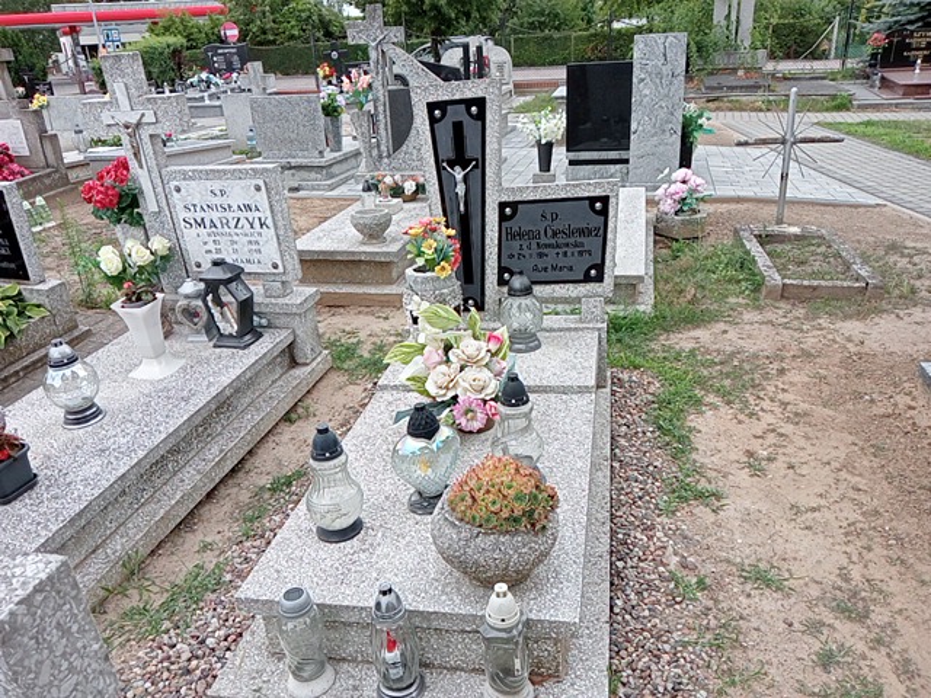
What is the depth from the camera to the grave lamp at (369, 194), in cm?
569.1
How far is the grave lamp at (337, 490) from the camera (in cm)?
186.7
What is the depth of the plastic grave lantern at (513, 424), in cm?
204.2
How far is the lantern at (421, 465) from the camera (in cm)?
194.3
